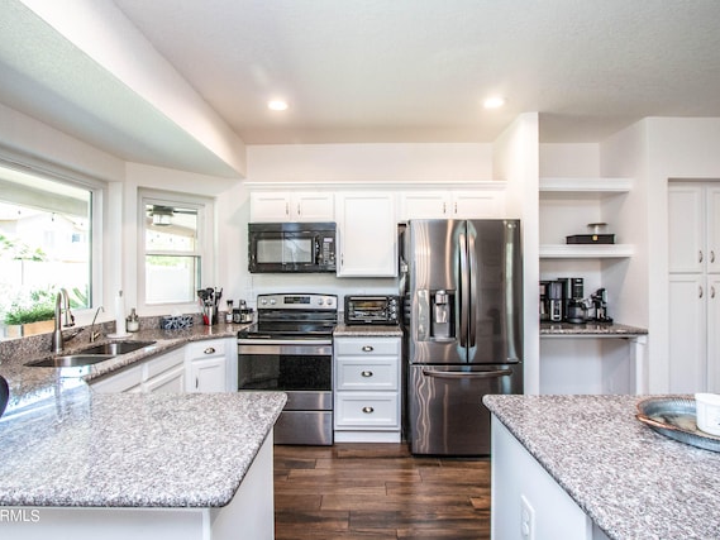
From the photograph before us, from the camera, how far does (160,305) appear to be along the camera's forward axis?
10.6 ft

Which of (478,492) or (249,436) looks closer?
(249,436)

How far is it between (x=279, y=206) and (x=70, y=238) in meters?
1.55

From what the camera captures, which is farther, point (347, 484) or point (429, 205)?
point (429, 205)

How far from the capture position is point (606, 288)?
338 cm

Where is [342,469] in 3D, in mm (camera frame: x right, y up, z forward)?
(-121, -1373, 2499)

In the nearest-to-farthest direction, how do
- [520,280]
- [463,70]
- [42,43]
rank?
[42,43] → [463,70] → [520,280]

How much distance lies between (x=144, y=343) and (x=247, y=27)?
2.06 m

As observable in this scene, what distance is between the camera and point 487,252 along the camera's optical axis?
2.72 m

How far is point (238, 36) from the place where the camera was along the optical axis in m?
1.87

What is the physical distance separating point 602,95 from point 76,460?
3.36 meters

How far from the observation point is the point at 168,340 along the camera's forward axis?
2521mm

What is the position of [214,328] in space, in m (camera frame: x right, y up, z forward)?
(-1.26, -0.50, 3.13)

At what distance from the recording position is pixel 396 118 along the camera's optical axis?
291 cm

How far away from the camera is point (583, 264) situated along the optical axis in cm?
346

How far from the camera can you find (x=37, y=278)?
7.65 ft

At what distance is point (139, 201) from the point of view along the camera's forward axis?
10.3ft

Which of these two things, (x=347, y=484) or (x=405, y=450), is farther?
(x=405, y=450)

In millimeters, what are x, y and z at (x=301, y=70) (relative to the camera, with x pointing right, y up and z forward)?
(-353, 1213, 2205)

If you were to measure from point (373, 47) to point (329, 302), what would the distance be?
2.09 meters

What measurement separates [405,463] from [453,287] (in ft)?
4.29

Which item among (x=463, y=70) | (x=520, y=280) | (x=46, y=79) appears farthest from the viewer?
(x=520, y=280)

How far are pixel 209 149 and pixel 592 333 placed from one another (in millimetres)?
3214
